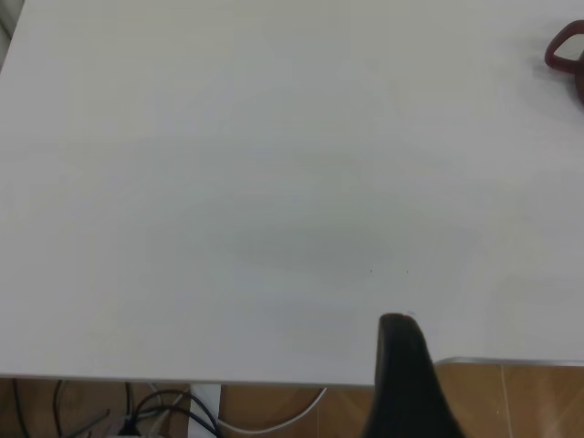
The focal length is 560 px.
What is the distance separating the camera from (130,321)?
490 mm

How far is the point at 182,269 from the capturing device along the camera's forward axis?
509mm

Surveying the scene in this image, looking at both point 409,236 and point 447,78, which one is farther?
point 447,78

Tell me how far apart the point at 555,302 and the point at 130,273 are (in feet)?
1.23

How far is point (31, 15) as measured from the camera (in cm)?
64.1

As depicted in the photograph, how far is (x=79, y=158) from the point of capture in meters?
0.56

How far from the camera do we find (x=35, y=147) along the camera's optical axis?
1.859 ft

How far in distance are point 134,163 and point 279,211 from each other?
0.15m

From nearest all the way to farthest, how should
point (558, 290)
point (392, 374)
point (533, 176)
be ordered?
point (392, 374) < point (558, 290) < point (533, 176)

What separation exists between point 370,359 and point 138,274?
0.22 metres

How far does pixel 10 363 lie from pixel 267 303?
22.2 cm

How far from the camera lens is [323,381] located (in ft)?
1.53

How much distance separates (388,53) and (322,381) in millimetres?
355

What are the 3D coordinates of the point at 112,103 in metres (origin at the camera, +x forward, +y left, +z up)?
(0.587, 0.193, 0.128)

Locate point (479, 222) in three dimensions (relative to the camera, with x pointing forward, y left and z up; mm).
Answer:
(522, -168, 3)

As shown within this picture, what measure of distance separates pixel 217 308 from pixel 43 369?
0.15 meters

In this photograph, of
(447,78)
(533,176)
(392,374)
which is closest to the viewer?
(392,374)

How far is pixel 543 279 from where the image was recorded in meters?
0.50

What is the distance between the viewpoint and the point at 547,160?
54.7 cm

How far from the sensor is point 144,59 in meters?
0.61

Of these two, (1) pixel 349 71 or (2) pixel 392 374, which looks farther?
(1) pixel 349 71

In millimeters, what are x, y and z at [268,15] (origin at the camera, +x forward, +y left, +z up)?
(633, 33, 236)
